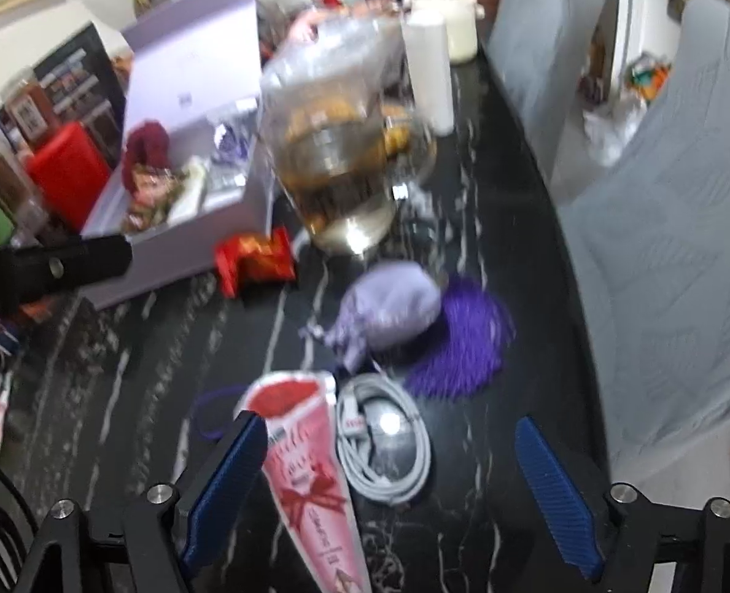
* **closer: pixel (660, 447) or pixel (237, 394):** pixel (237, 394)
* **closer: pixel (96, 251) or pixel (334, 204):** pixel (96, 251)
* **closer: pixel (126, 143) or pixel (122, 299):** pixel (122, 299)
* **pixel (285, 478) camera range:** 19 cm
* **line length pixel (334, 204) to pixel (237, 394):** 14 cm
